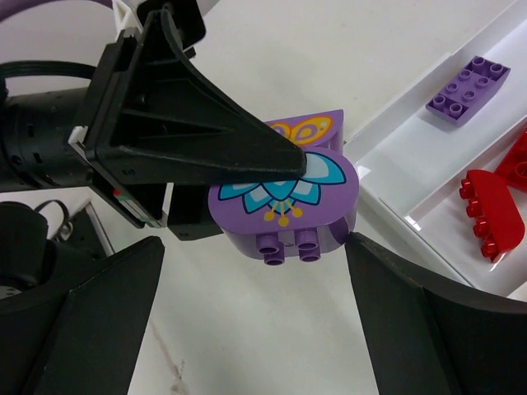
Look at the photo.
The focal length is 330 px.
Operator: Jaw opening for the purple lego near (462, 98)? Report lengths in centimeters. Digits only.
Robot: 3.3
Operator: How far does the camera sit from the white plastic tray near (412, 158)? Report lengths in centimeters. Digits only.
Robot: 29.0
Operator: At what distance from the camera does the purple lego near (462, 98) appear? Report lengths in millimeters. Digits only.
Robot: 271
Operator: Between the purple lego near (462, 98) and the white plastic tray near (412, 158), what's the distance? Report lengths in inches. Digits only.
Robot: 2.4
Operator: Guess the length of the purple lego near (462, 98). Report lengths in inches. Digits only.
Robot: 2.5
